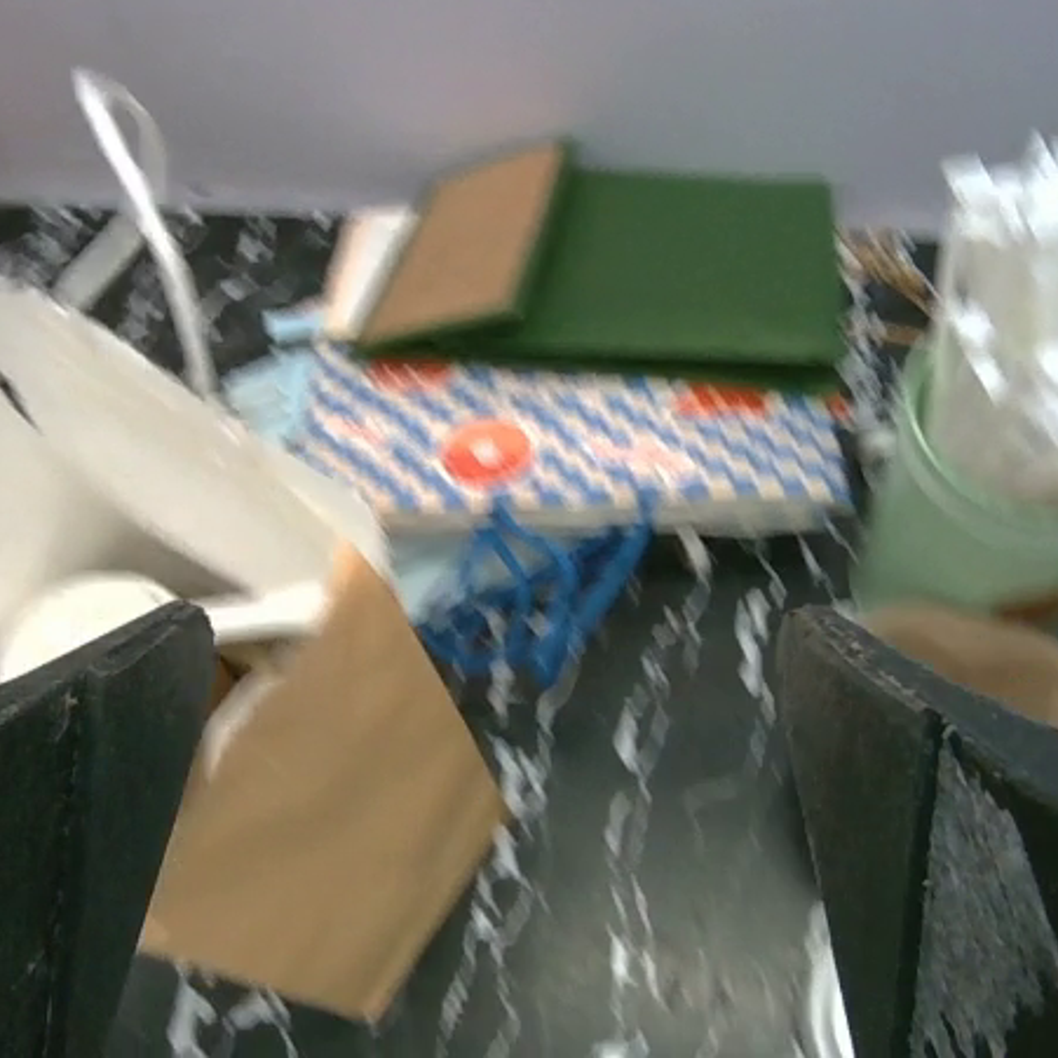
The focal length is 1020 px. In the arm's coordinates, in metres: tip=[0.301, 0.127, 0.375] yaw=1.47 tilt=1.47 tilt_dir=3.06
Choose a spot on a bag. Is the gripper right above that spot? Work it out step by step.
Bag: pixel (320, 812)
Going straight down, the gripper lands at: (637, 995)
Error right in the picture ≈ -0.082 m
Error up in the picture ≈ 0.026 m
Picture right, in the arm's axes = (cos(yaw), sin(yaw)) = (cos(1.47), sin(1.47)) = (0.101, 0.995)
Picture up, in the arm's axes = (-sin(yaw), cos(yaw)) = (-0.995, 0.101)
Move = error right · picture right + error up · picture up = -0.082 · (0.101, 0.995) + 0.026 · (-0.995, 0.101) = (-0.034, -0.079) m
New position = tip + move = (0.301, 0.127) + (-0.034, -0.079) = (0.267, 0.048) m
Length of the move = √((-0.034)² + (-0.079)²) = 0.086 m
Lined up (within 0.02 m)? 0.086 ≥ 0.02, so no
